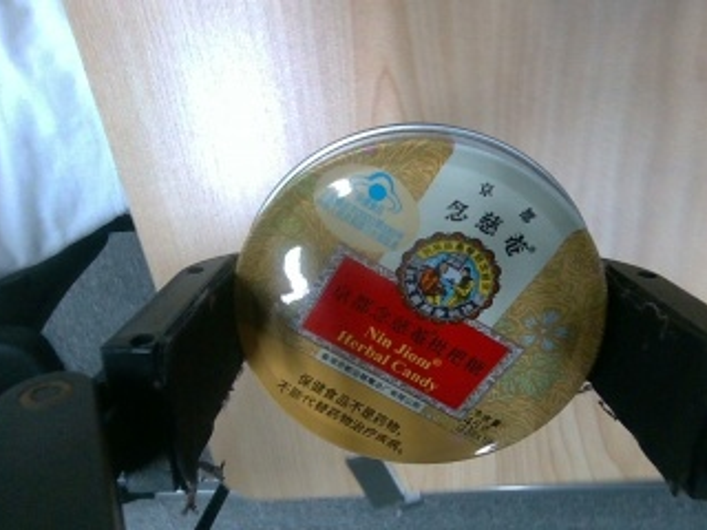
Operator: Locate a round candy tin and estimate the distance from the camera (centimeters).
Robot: x=423, y=290, 8.3 cm
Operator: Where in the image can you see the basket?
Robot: not found
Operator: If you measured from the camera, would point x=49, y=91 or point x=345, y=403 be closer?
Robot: point x=345, y=403
